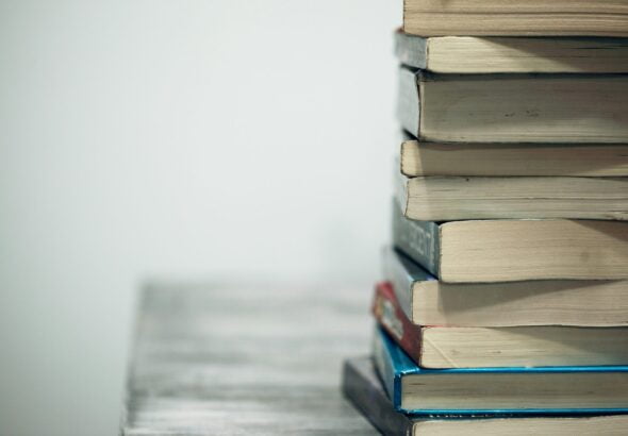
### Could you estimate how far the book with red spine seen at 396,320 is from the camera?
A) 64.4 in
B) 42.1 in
B

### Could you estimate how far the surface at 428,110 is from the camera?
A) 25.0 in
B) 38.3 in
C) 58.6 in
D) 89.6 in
B

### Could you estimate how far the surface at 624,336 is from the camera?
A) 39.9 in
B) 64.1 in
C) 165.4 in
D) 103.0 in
A

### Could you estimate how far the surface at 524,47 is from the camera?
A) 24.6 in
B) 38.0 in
B

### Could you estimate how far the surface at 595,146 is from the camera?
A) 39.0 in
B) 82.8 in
A

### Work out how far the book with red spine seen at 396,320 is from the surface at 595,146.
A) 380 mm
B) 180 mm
B

